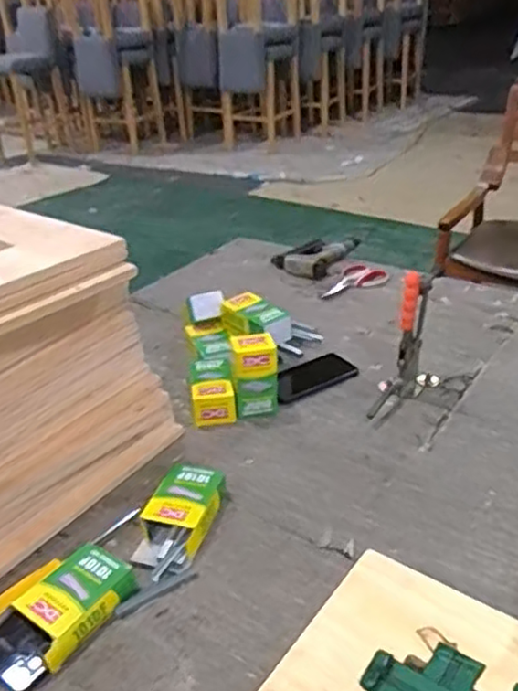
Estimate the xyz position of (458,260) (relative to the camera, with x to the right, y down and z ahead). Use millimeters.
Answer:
(560, -236, 1892)

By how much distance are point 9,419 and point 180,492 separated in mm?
229

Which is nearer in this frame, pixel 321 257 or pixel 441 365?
pixel 441 365

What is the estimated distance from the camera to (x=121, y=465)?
91.4cm

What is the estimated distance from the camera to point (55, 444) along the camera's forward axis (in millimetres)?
842

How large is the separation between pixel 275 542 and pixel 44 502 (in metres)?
0.292

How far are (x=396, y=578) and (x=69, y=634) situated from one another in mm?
353

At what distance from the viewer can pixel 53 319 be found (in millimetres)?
848

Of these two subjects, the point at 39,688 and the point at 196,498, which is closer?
the point at 39,688

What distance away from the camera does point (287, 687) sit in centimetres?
61.8

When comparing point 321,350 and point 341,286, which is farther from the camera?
point 341,286

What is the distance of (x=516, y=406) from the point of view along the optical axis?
103.6cm

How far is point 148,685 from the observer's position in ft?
2.114

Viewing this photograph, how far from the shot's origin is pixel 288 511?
852 millimetres

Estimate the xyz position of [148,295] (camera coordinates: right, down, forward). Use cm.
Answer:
(-23.9, -10.7, 144.9)

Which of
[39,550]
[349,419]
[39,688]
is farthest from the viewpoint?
[349,419]

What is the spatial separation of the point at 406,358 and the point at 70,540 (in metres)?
0.564

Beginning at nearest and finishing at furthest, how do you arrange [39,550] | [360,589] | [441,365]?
[360,589] → [39,550] → [441,365]

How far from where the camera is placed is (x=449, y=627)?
0.669 m

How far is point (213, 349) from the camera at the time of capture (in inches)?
45.34

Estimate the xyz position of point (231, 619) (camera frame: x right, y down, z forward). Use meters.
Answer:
(-0.030, 0.297, 0.711)

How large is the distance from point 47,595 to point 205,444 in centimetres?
33.8

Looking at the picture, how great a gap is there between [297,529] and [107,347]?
354 mm
